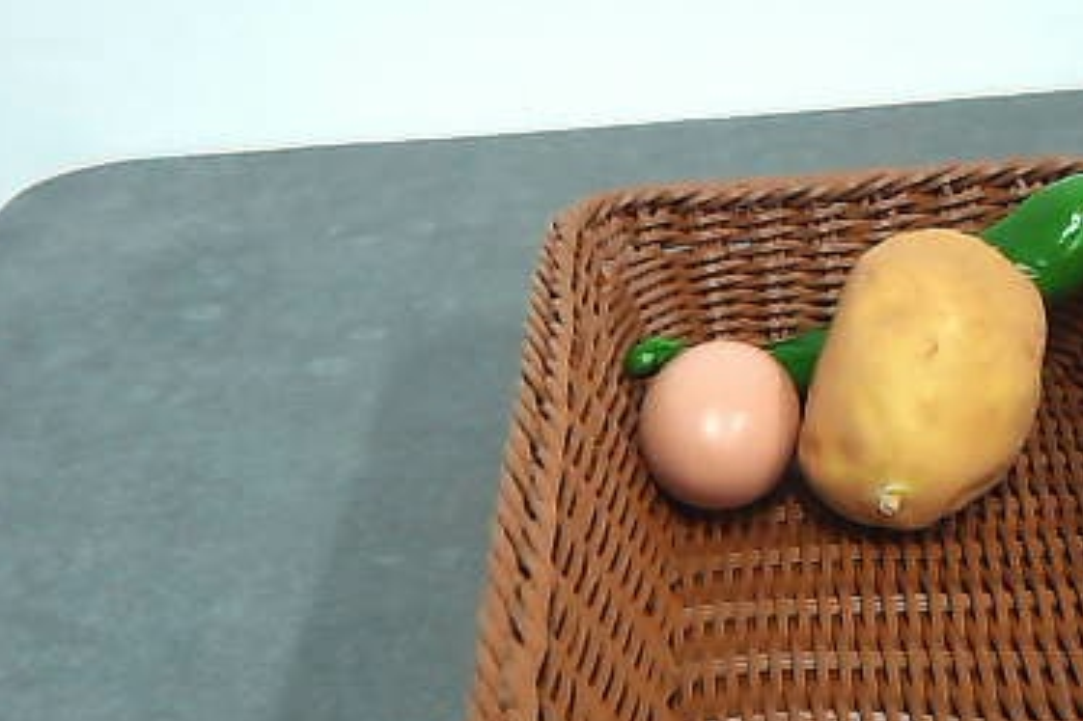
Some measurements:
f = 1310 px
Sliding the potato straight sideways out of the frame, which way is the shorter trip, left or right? right
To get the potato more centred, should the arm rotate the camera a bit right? yes
